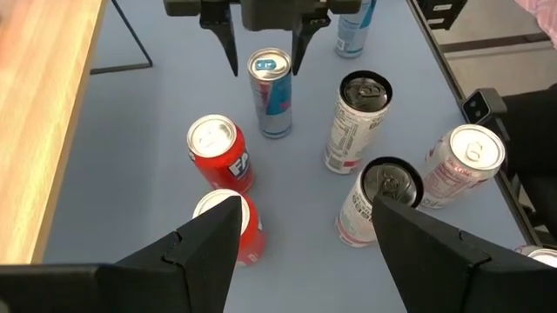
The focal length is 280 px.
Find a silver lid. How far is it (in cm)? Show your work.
Position in the image: (211, 133)
Edges: (187, 136), (236, 136)
Span in the image = 236 - 187 = 49 px
Actual span ≈ 5.3 cm
Distance = focal length × actual span / span in the image = 280 × 5.3 / 49 = 30.3 cm
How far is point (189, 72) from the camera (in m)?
0.513
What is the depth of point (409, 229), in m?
0.080
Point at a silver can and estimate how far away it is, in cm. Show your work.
Position in the image: (465, 157)
Edges: (441, 138), (470, 188)
Span in the image = √((470 - 441)² + (188 - 138)²) = 58 px
Actual span ≈ 6.2 cm
Distance = focal length × actual span / span in the image = 280 × 6.2 / 58 = 29.9 cm
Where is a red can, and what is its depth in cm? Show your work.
Position in the image: (219, 156)
Edges: (193, 162), (246, 149)
Span in the image = √((246 - 193)² + (162 - 149)²) = 55 px
Actual span ≈ 5.8 cm
Distance = focal length × actual span / span in the image = 280 × 5.8 / 55 = 29.5 cm
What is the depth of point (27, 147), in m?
0.259
